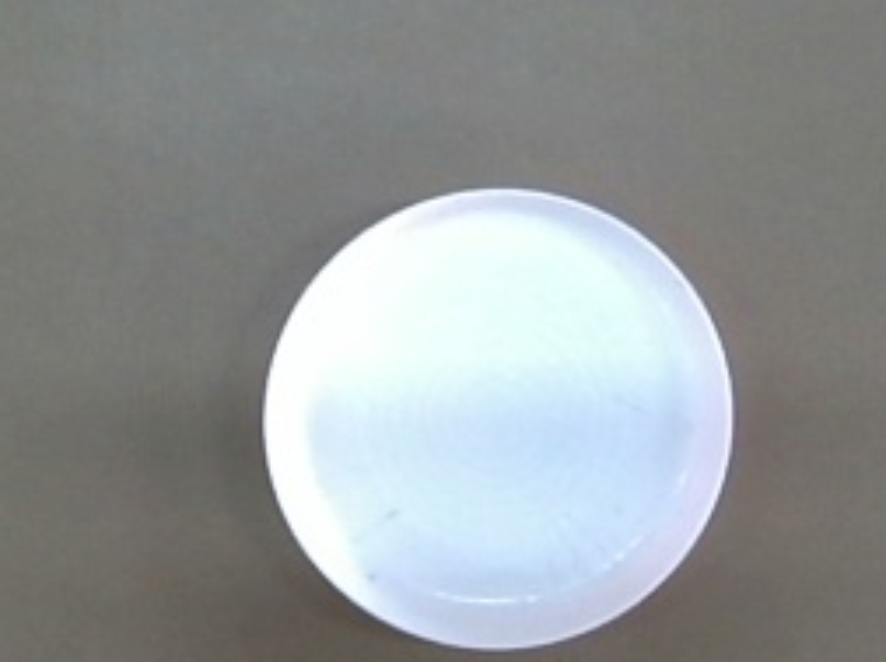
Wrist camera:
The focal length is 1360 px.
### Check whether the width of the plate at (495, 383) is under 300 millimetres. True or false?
True

